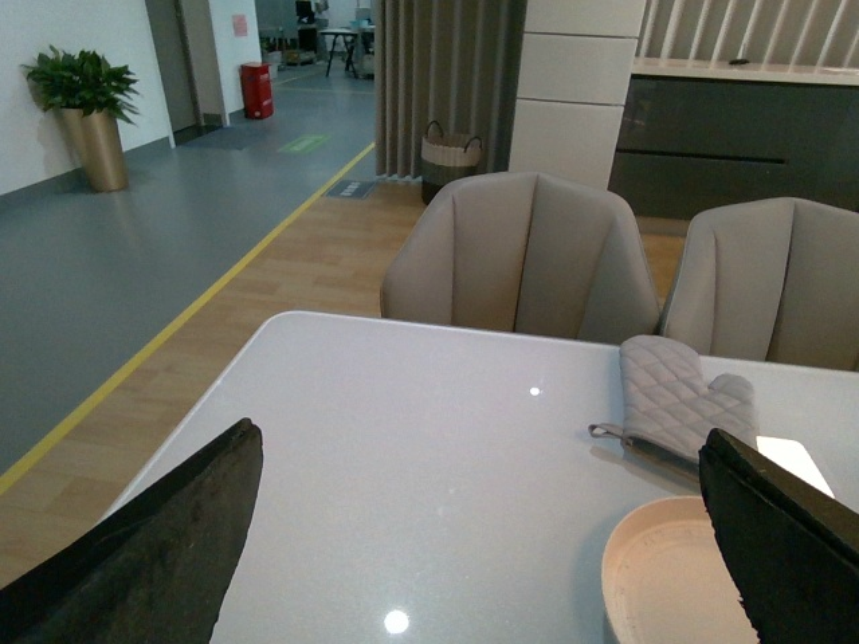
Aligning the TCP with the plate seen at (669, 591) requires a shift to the right.
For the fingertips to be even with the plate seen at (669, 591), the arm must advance 7.7 in.
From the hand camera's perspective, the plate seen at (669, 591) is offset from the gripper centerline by 13.3 in down.
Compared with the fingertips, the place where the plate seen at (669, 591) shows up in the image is lower.
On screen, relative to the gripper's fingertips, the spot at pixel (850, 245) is higher.
